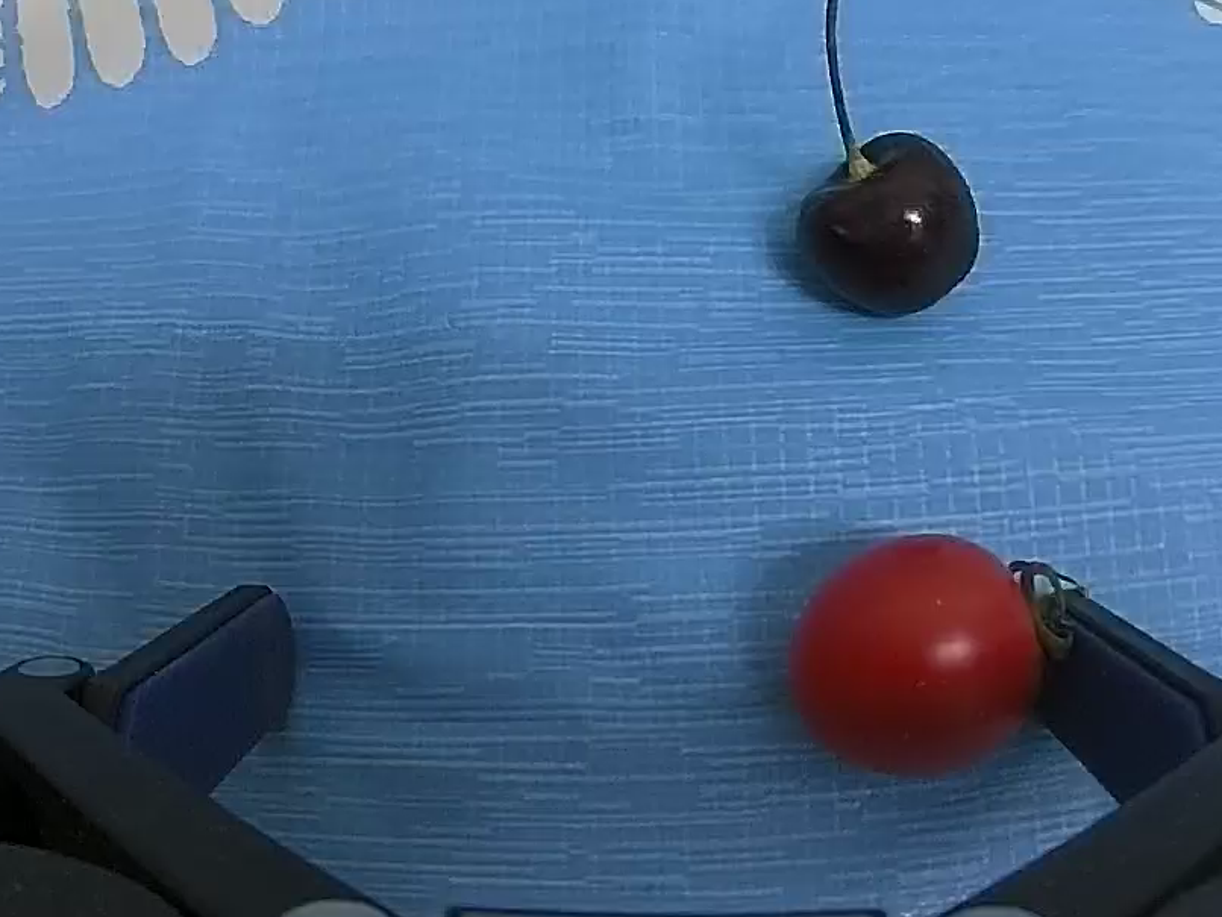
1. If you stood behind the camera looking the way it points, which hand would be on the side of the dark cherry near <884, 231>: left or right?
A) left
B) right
B
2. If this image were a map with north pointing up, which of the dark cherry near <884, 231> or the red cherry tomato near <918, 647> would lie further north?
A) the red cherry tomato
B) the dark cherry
B
